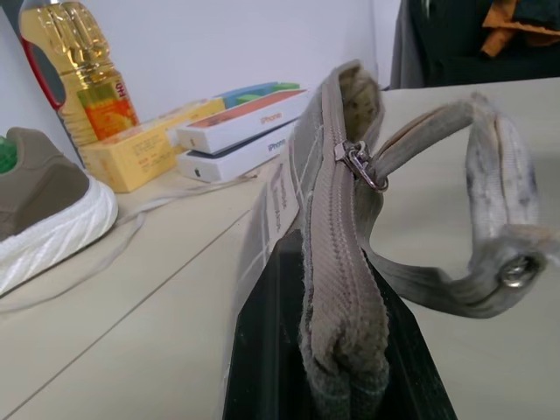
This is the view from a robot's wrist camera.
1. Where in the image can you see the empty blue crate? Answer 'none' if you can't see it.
none
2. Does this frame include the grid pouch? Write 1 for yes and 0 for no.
1
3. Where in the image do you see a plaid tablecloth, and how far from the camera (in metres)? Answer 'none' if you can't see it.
none
